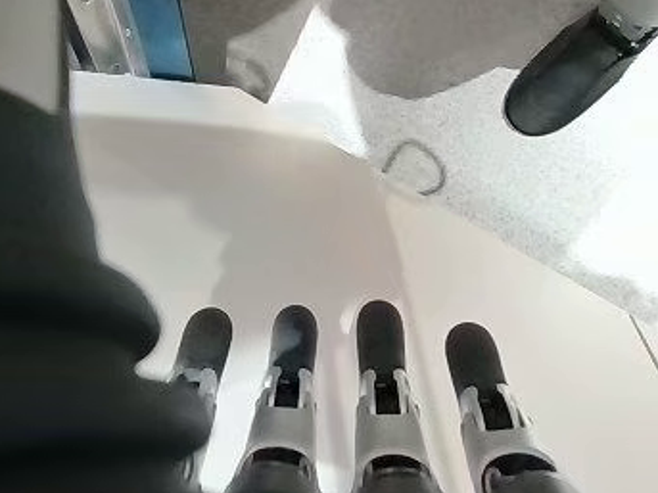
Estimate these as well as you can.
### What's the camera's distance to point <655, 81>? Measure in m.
0.528 meters

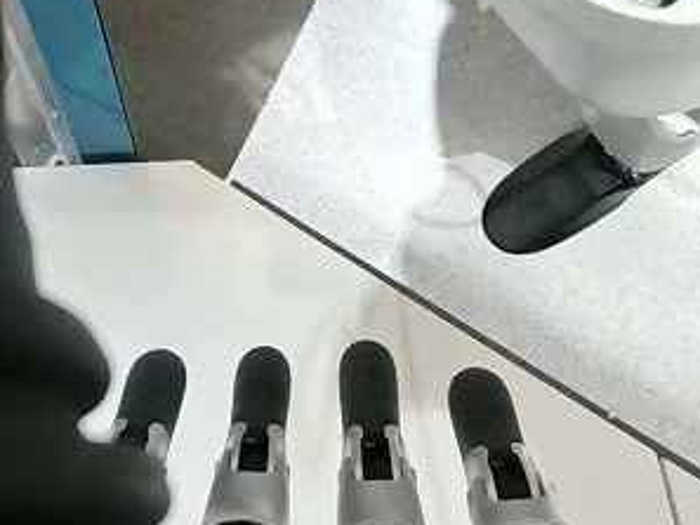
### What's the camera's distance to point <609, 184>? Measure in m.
0.559 meters

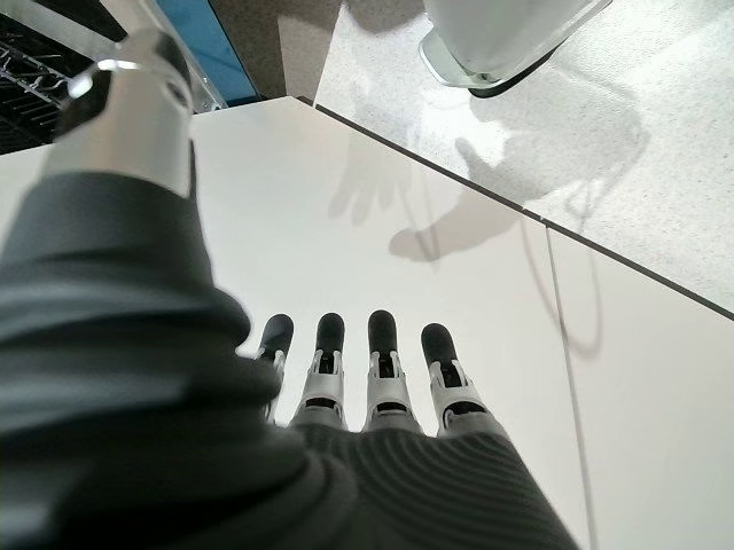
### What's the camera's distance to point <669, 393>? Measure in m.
0.266 meters

